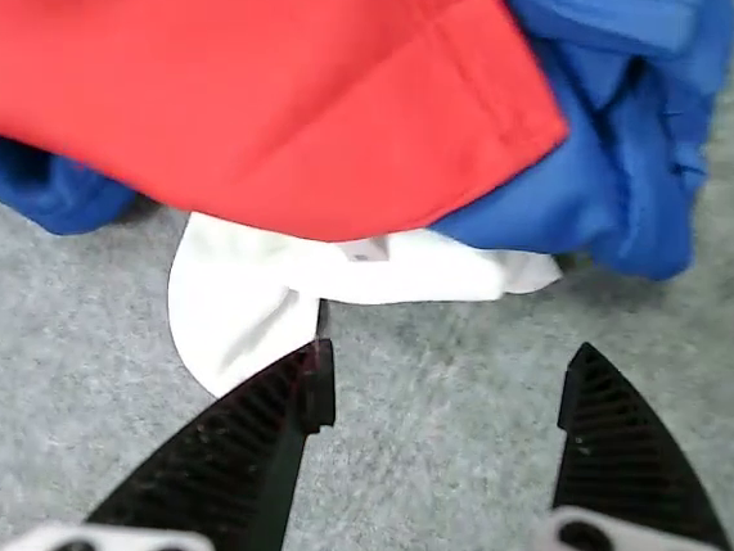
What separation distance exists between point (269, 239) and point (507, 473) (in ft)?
0.430

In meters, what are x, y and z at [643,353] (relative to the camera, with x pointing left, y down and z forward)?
(-0.104, 0.029, 0.224)

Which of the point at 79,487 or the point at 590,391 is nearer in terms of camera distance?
the point at 590,391

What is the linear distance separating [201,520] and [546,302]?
17.1 centimetres

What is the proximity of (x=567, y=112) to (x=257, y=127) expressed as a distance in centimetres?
9.2

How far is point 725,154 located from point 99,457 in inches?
11.22

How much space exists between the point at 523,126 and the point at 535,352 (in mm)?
96

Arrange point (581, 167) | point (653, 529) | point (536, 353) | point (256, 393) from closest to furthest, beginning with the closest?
point (653, 529), point (256, 393), point (581, 167), point (536, 353)

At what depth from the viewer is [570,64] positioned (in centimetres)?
18.0

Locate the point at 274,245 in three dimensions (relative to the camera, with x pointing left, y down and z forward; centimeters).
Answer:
(3.7, -1.2, 23.0)

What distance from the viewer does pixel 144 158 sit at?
0.604 feet

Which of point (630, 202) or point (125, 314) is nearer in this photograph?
point (630, 202)

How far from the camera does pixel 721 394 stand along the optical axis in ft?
0.735

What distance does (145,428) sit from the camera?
25.4 cm

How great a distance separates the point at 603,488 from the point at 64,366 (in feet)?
0.783

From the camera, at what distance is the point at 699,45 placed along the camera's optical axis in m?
0.184

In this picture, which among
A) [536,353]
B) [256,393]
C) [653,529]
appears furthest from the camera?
[536,353]

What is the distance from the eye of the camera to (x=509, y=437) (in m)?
0.232

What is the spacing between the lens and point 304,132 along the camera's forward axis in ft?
0.573

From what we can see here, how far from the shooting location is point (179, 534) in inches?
2.97

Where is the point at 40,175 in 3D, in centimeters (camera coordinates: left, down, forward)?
(12.0, -3.7, 21.3)

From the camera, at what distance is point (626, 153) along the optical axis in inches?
7.13

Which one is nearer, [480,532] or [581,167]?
[581,167]
